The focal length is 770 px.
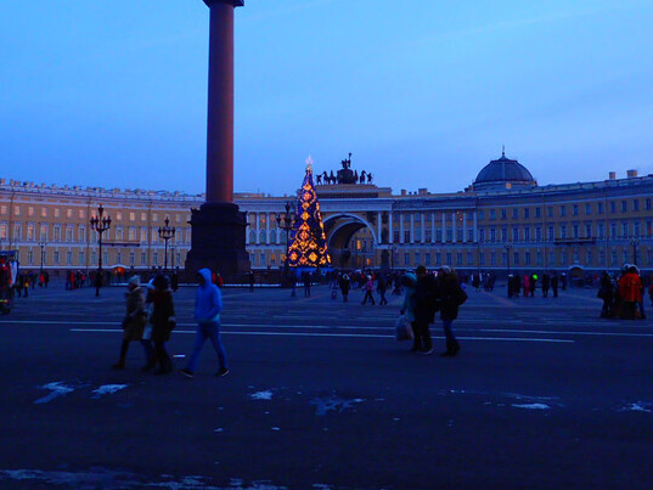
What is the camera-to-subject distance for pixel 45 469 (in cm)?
643

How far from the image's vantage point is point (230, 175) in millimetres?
47434

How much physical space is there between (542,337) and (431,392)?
9.38 meters

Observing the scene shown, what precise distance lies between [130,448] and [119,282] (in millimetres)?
59352

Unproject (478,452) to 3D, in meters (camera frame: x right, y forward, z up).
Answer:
(1.36, 7.25, -1.87)

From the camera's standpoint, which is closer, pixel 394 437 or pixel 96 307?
pixel 394 437

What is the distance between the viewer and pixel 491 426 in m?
8.42

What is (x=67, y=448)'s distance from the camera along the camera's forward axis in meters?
7.18

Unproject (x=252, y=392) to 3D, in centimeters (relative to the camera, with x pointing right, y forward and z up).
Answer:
(-98, 1031, -193)

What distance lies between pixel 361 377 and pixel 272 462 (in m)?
5.09

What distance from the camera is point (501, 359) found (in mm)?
14416

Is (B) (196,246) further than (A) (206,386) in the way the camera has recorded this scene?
Yes

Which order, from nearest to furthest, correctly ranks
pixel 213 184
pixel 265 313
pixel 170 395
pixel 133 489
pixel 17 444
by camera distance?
pixel 133 489
pixel 17 444
pixel 170 395
pixel 265 313
pixel 213 184

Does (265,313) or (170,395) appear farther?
(265,313)

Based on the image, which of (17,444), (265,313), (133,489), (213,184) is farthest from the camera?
(213,184)

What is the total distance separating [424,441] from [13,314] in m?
22.1

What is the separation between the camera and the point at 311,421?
8.50 metres

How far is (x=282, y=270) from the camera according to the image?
61059 mm

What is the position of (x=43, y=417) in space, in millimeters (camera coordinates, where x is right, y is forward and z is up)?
(-3115, 8506, -1893)

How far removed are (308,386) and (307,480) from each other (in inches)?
181

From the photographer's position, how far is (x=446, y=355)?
14709 mm

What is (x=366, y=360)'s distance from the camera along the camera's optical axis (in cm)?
1395

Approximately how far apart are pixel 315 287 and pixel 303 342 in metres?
44.7
